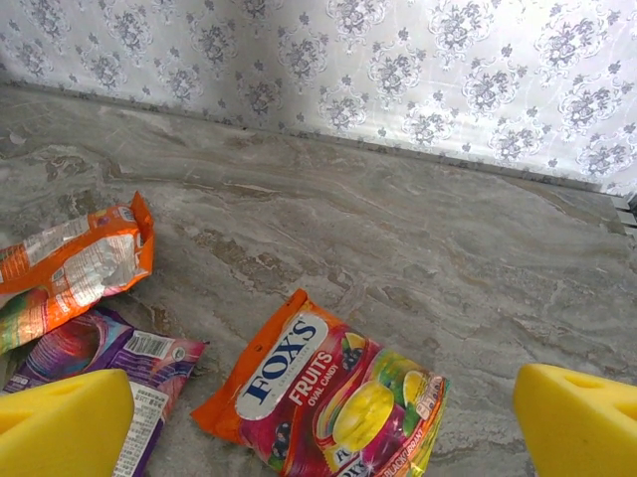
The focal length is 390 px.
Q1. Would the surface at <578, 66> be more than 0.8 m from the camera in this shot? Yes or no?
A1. no

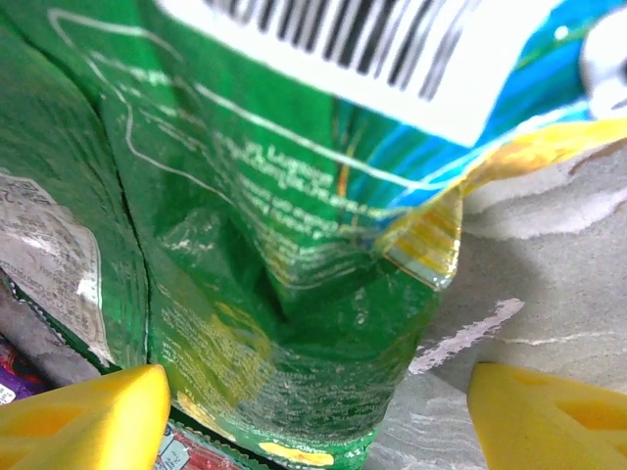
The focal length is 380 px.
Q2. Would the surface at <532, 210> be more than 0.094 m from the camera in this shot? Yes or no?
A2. no

